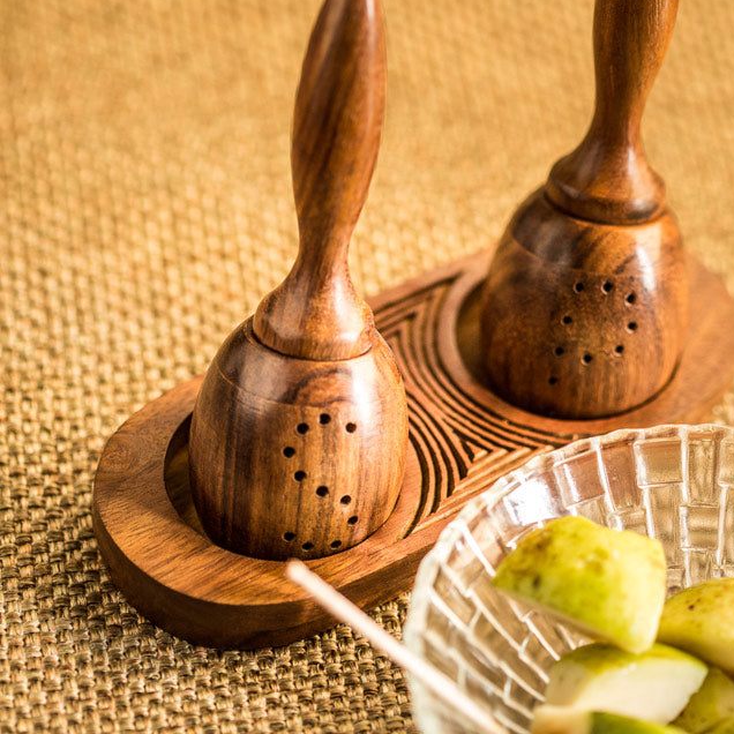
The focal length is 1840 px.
Query: distance from camera to the wooden pepper shaker near (601, 197)?
Result: approximately 468 mm
Query: How much distance separates the camera from the surface at (154, 328)?
Result: approximately 535 mm
Query: Estimate how far from the lens the wooden serving tray is.
Result: approximately 461 mm
Query: Which is closest to the camera between the wooden salt shaker near (309, 330) and the surface at (521, 442)?
Result: the wooden salt shaker near (309, 330)
Query: What's the extra depth of the surface at (426, 455) beyond the green fruit chunk near (590, 578)?
Result: approximately 73 mm
Query: What depth would a depth sensor at the camera report for the surface at (118, 599)?
Result: approximately 435 mm
